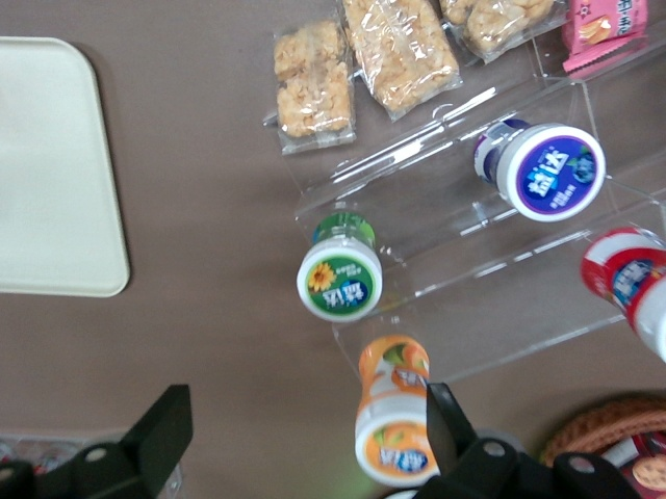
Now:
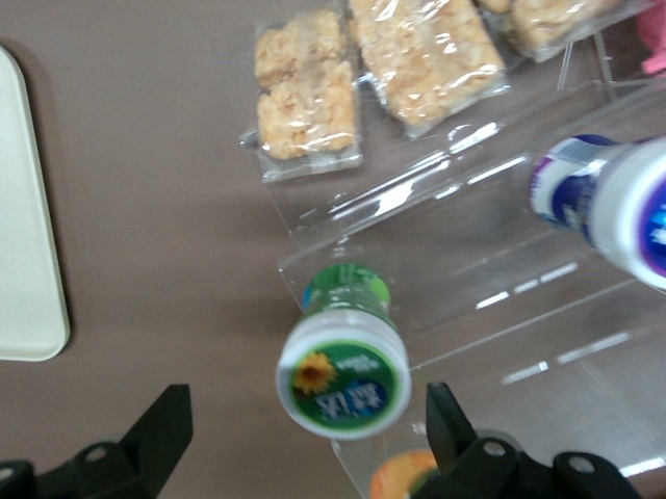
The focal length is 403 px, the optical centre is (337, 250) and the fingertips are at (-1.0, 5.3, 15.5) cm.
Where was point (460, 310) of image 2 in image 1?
[426, 248]
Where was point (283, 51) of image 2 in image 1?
[296, 54]
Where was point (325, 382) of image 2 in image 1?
[328, 282]
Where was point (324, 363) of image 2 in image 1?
[327, 269]
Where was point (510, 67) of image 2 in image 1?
[465, 65]
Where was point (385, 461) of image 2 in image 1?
[371, 342]
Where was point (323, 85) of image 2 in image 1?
[326, 81]
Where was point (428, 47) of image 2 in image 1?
[404, 51]
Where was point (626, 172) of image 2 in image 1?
[514, 146]
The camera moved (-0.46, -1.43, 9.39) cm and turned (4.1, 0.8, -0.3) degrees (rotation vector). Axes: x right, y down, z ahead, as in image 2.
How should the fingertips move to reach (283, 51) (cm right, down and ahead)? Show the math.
In image 1: (296, 54)
Lens distortion: small
Corrected for the turn = (296, 54) rotated by (-4.1, -0.8, 0.3) degrees = (293, 88)
Parallax in y = 88 − 51 = 37 px
Pixels from centre = 88 − 250 = -162 px
Depth = (focal length × move down − pixels from centre × move ahead) / parallax = (403 × (-1.43) − (-162) × 9.39) / 37 = (-576.29 − (-1521.18)) / 37 = 944.89 / 37 = 25.5 cm
Right of the camera = (x − centre x) × depth / focal length = (283 − 337) × 25.5 / 403 = -3.4 cm
Down from the camera = (y − centre y) × depth / focal length = (51 − 250) × 25.5 / 403 = -12.6 cm
Offset = (right, down, depth) − fingertips = (-3.4, -12.6, 25.5) − (-1.0, 5.3, 15.5) = (-2.4, -17.9, 10.0) cm
Between the fingers? no
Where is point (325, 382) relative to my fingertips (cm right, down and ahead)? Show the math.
In image 1: (328, 282)
Lens distortion: small
Corrected for the turn = (328, 282) rotated by (-4.1, -0.8, 0.3) degrees = (322, 311)
Parallax in y = 311 − 382 = -71 px
Pixels from centre = 311 − 250 = 61 px
Depth = (focal length × move down − pixels from centre × move ahead) / parallax = (403 × (-1.43) − 61 × 9.39) / (-71) = (-576.29 − 572.79) / (-71) = -1149.08 / (-71) = 16.2 cm
Right of the camera = (x − centre x) × depth / focal length = (325 − 337) × 16.2 / 403 = -0.5 cm
Down from the camera = (y − centre y) × depth / focal length = (382 − 250) × 16.2 / 403 = 5.3 cm
Offset = (right, down, depth) − fingertips = (-0.5, 5.3, 16.2) − (-1.0, 5.3, 15.5) = (0.5, 0.0, 0.7) cm
Between the fingers? maybe
